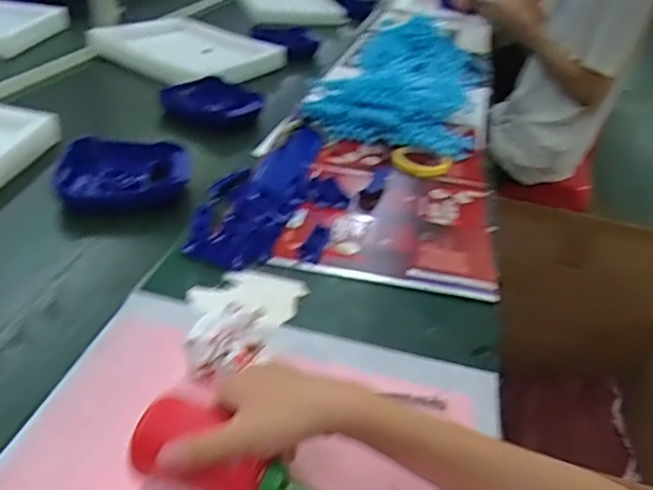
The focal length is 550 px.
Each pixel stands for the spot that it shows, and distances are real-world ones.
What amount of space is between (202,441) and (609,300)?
113.6 cm

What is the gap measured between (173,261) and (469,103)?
2.392 ft

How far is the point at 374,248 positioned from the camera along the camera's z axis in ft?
2.399

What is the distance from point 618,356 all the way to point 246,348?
110.4 centimetres

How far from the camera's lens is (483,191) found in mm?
882

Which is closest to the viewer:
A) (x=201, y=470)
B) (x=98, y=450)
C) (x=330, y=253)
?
(x=201, y=470)

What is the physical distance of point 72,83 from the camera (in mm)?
1348

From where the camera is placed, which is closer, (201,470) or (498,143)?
(201,470)

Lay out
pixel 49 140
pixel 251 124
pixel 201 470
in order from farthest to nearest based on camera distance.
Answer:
pixel 251 124, pixel 49 140, pixel 201 470

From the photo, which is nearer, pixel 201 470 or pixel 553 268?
pixel 201 470

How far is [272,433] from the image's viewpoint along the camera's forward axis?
0.371 metres

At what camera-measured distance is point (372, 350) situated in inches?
22.76

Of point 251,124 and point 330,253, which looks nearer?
point 330,253

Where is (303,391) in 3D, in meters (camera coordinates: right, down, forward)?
(-0.016, 0.103, 0.382)

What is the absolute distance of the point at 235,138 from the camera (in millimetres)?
1028

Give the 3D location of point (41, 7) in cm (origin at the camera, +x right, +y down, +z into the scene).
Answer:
(-72.9, -60.6, 139.6)

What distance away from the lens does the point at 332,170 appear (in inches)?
35.76

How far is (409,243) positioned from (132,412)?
420 mm

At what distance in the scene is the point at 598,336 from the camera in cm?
128.5

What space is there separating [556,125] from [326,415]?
1.343 m

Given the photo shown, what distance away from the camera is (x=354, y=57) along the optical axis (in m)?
1.431

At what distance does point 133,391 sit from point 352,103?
0.687 metres

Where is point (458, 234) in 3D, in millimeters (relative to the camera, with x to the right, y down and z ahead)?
(187, -15, 775)
